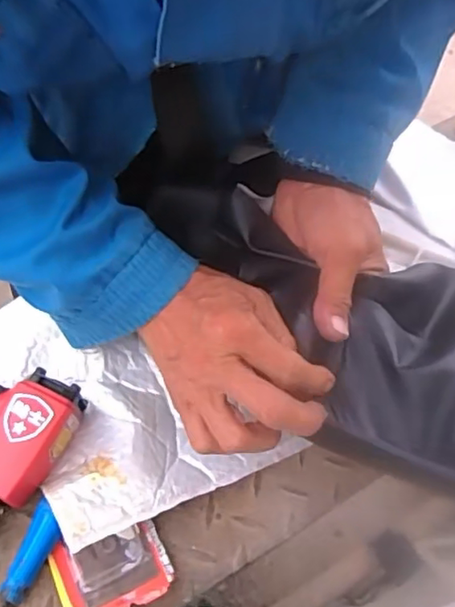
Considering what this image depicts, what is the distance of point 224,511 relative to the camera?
44.1cm

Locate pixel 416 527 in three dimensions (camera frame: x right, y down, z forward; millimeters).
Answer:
(305, 369, 1005)

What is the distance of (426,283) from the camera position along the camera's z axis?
0.455m

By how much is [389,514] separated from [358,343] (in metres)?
0.705

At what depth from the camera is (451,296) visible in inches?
17.95

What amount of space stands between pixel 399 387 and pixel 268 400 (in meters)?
0.102

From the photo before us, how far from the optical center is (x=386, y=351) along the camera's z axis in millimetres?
411

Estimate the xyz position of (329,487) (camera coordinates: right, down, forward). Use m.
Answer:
(0.077, 0.142, 0.465)

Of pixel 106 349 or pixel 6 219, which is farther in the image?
pixel 106 349

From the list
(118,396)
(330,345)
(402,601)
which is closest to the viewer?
(330,345)

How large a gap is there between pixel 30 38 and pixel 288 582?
35.64 inches

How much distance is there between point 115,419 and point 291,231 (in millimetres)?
197

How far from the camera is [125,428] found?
446mm

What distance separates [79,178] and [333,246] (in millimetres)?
176

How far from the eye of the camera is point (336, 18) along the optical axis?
0.297 m

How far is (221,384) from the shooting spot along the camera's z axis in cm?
36.0

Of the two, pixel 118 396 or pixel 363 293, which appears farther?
pixel 118 396

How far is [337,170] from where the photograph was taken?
41.6cm

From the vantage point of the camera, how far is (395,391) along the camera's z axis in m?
0.406

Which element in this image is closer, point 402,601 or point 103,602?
point 103,602

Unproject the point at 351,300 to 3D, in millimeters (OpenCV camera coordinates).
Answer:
(84, -2, 421)

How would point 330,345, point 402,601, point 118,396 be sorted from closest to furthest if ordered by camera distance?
point 330,345, point 118,396, point 402,601

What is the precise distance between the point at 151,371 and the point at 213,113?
21.3cm
